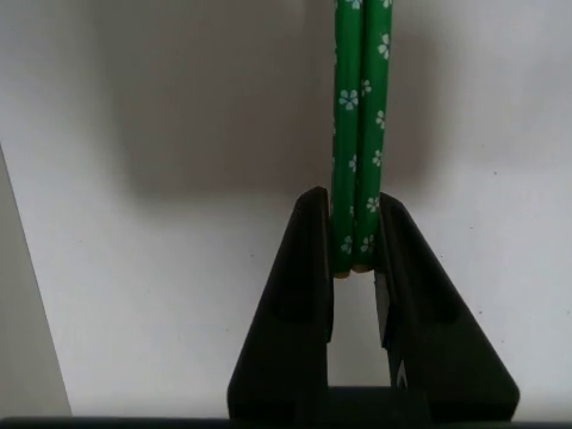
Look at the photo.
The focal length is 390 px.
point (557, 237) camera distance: 14.0cm
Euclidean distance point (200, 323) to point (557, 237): 14.4cm
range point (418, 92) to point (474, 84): 1.8cm
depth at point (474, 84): 12.1cm
